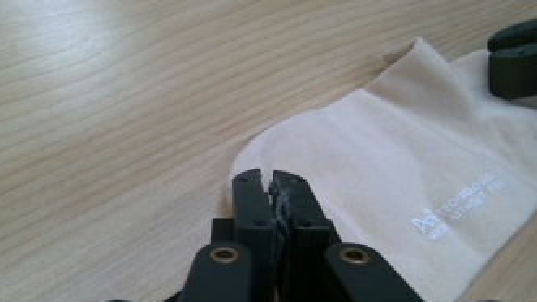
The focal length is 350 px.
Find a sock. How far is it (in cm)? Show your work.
Location: (390, 163)
Edge pixels: (338, 101), (497, 249)
Size in pixels = √((497 − 338)² + (249 − 101)²) = 217 px
Real size ≈ 8.3 cm
Depth = focal length × real size / size in pixels = 350 × 8.3 / 217 = 13.4 cm
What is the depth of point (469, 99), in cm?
15.4
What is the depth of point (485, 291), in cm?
11.9
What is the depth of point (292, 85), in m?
0.157
